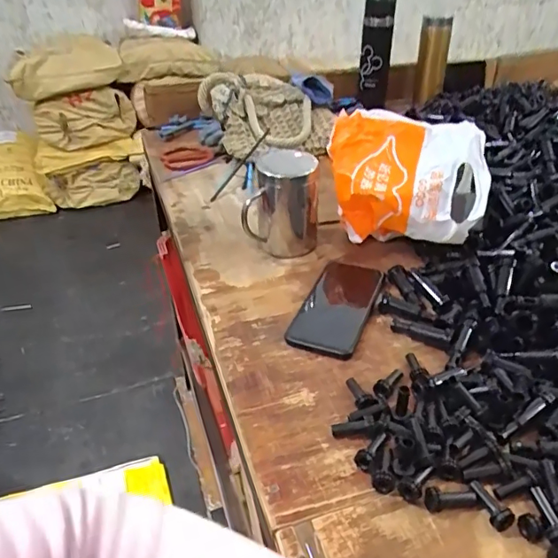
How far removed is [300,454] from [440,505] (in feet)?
0.384

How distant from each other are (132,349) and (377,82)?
3.444 ft

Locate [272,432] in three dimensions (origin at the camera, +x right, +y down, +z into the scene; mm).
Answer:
(-6, 136, 460)

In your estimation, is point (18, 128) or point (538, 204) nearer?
point (538, 204)

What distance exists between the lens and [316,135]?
936 mm

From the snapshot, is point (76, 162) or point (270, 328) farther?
point (76, 162)

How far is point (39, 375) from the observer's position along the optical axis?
4.838ft

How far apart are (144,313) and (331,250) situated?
3.713 ft

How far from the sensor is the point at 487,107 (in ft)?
3.261

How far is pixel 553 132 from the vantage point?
2.759 ft

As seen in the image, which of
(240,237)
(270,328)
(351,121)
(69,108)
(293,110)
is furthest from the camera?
(69,108)

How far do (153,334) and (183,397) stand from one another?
10.68 inches

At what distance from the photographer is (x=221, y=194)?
829mm

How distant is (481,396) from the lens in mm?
471

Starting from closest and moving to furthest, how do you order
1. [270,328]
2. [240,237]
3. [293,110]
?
[270,328] < [240,237] < [293,110]

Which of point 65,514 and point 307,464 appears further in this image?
point 307,464

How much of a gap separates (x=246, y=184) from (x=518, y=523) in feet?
2.058

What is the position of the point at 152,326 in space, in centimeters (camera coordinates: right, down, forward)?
(-40.7, 15.3, 167.0)

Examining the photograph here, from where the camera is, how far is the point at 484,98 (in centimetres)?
101.6

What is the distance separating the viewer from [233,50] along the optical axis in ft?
8.267

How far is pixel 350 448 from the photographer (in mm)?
444

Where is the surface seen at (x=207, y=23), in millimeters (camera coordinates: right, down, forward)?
(-340, -1218, 2473)

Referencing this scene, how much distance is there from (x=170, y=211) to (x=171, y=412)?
776mm
